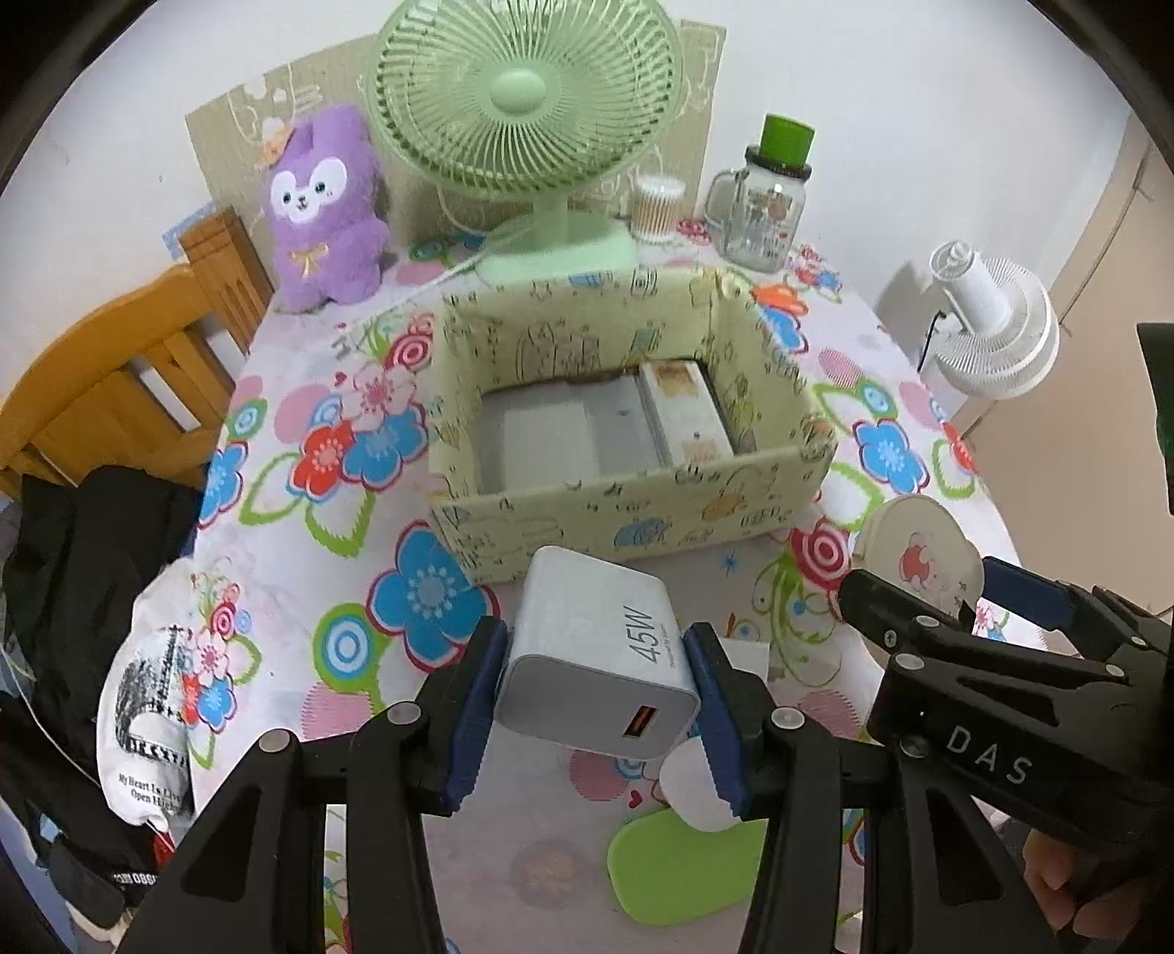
From the camera's view, relative to the purple plush, the white charger is on the right.
The purple plush is the target; the vertical direction the white charger needs to travel in the image is up.
the white charger is the destination; in depth from the camera, the yellow-green cartoon storage box at (605,323) goes closer
